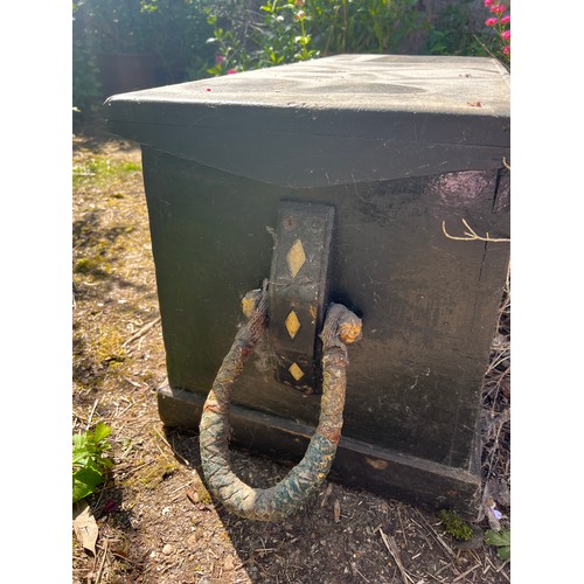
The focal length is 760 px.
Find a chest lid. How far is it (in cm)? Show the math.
Pixel: (329, 118)
Endpoints: (109, 125), (508, 115)
Span in pixels = √((508 − 109)² + (125 − 115)²) = 399 px
True span ≈ 45.9 cm
Distance from the camera = focal length × true span / span in pixels = 760 × 45.9 / 399 = 87.4 cm
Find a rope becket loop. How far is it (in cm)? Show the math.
Pixel: (319, 442)
Endpoints: (244, 516), (331, 304)
Span in pixels = √((331 − 244)² + (516 − 304)²) = 229 px
True span ≈ 25.9 cm
Distance from the camera = focal length × true span / span in pixels = 760 × 25.9 / 229 = 86.0 cm
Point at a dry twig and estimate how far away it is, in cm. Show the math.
Pixel: (473, 235)
Endpoints: (442, 229), (509, 241)
Span in pixels = √((509 − 442)² + (241 − 229)²) = 68 px
True span ≈ 7.7 cm
Distance from the camera = focal length × true span / span in pixels = 760 × 7.7 / 68 = 86.1 cm
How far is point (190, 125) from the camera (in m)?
0.89
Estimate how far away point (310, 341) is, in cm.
91.4
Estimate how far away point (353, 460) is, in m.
1.04
